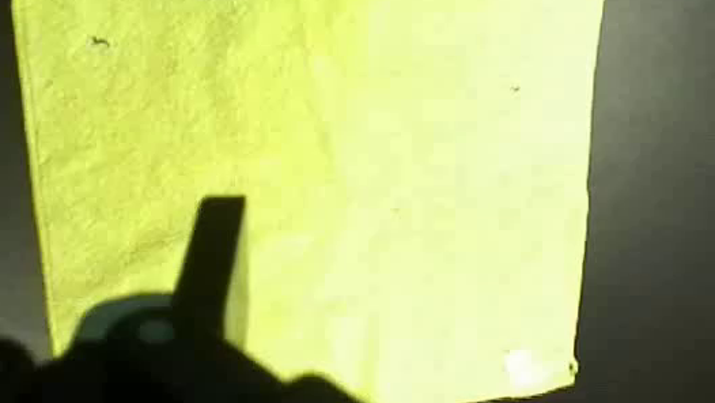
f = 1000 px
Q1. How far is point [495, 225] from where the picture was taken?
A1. approximately 0.684 metres

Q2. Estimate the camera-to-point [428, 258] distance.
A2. approximately 0.676 metres

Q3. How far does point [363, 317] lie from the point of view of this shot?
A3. approximately 0.672 metres

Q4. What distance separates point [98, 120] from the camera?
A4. approximately 0.571 metres

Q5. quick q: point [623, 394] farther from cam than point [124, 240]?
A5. yes

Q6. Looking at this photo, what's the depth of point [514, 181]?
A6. approximately 0.673 metres

